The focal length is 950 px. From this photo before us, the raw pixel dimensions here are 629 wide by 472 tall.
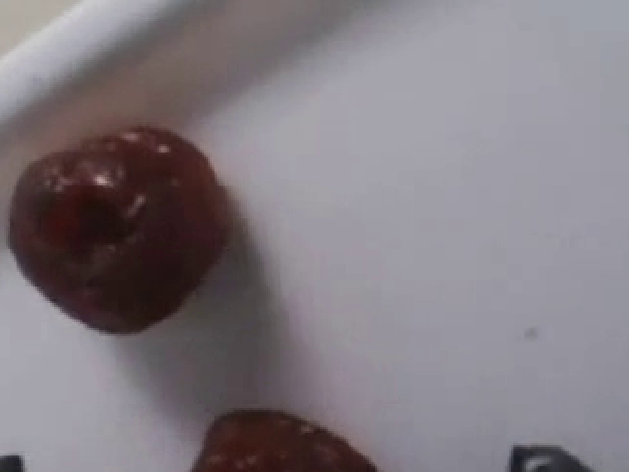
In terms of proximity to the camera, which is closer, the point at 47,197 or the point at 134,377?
the point at 47,197

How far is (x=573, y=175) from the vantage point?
0.119 metres

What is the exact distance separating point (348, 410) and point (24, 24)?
0.069 m

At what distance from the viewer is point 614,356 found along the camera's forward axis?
0.406ft

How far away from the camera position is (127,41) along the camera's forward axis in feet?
0.400

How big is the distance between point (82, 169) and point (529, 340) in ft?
0.199

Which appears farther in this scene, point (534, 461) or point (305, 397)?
point (305, 397)

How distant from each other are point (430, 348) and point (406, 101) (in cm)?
3.3

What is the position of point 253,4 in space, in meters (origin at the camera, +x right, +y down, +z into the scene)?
(-0.008, -0.029, 0.121)

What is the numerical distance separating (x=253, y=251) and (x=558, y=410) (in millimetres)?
45

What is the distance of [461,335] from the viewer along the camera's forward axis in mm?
126

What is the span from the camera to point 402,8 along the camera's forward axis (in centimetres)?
11.8

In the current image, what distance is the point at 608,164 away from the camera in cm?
11.9

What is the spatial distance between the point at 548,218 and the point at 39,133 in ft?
0.221

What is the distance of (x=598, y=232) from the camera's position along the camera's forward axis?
0.120 meters

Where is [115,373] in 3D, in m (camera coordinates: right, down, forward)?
(-0.029, 0.020, 0.137)

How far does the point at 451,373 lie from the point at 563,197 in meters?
0.027

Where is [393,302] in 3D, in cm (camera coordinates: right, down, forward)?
(1.0, 0.9, 12.7)

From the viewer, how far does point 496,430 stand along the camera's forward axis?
12.9 centimetres

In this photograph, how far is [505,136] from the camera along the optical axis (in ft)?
0.393
